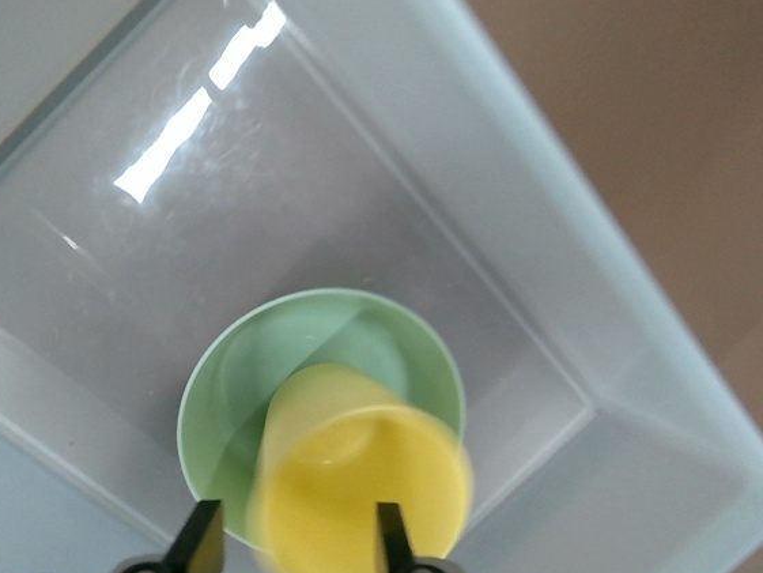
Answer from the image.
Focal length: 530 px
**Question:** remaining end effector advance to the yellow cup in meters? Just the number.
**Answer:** 0.096

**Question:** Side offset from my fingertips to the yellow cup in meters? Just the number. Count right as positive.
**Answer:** +0.018

